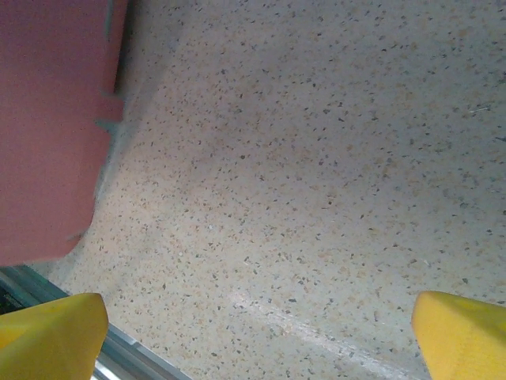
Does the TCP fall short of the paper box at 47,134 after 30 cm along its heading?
Nope
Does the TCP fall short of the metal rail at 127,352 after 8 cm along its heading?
Yep
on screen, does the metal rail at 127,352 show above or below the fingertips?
Below
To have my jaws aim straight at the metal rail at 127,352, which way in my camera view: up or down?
Down
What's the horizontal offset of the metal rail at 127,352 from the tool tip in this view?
Left 12.5 cm
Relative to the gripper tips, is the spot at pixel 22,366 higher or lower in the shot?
Lower
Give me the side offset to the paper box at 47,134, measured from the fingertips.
Left 17.8 cm
